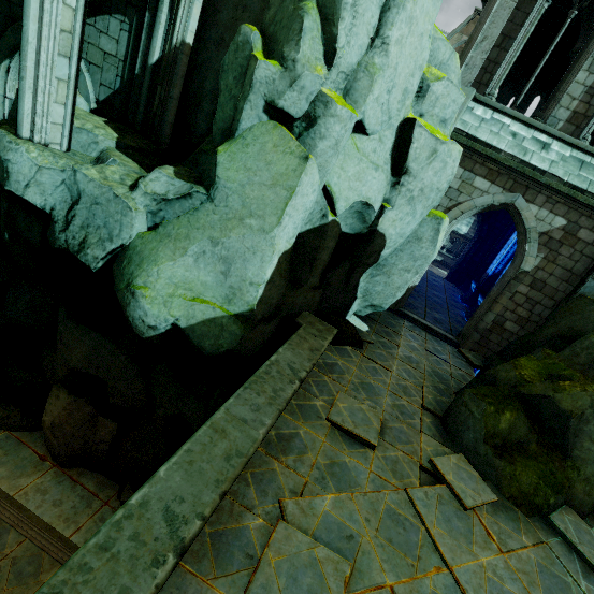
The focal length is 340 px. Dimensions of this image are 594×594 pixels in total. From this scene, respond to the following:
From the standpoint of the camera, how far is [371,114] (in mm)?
7109

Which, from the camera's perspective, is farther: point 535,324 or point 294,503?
point 535,324

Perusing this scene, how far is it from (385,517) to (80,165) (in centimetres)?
864

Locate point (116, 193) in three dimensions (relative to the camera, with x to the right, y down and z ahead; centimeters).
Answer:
(-357, -203, 717)

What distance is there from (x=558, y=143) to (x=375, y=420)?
10.6 m

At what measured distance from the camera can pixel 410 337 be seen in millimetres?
11772

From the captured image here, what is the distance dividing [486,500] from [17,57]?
16.5 m

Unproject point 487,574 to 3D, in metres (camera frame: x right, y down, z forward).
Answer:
(2.80, 4.09, 4.72)

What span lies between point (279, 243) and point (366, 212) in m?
2.87

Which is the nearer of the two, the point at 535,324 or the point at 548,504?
the point at 548,504

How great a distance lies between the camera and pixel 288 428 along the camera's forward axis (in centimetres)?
585

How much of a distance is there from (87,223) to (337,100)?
18.4 feet

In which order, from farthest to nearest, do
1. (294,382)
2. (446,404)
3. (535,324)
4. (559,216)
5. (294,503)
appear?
1. (535,324)
2. (559,216)
3. (446,404)
4. (294,382)
5. (294,503)

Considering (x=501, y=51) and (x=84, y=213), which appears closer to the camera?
(x=84, y=213)

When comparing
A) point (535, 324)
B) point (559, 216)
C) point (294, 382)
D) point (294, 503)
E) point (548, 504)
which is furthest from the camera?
point (535, 324)

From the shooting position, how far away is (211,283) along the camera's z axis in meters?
6.85

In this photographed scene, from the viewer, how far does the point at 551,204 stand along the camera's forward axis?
10.7 metres

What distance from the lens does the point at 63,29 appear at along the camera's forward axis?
6.95 m

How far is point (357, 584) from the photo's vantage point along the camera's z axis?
13.1 feet

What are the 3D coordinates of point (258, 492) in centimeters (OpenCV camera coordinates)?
(-52, 270, 463)

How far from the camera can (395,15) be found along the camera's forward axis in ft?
21.0

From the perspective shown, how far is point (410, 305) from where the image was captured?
1441 cm

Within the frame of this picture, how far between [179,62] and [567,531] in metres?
13.3
